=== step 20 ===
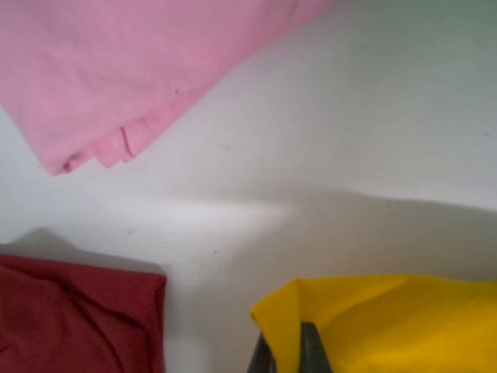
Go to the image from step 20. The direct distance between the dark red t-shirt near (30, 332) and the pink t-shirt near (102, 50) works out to 15.6cm.
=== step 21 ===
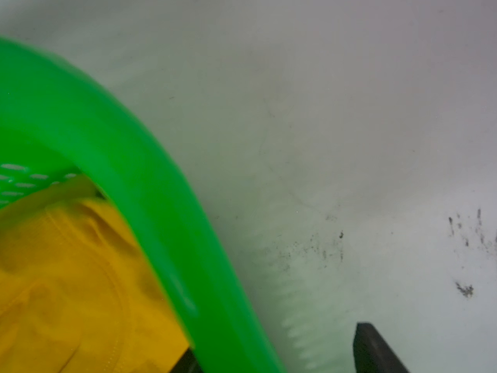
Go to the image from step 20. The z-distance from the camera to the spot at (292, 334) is 7.7cm.
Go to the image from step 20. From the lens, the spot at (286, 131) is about 13.1cm away.
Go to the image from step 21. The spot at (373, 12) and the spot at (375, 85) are 3.5cm apart.
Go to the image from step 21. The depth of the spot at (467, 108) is 13.0cm.
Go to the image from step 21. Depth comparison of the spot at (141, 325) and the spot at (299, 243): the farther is the spot at (299, 243).
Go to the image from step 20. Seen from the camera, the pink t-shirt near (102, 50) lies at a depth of 12.6cm.
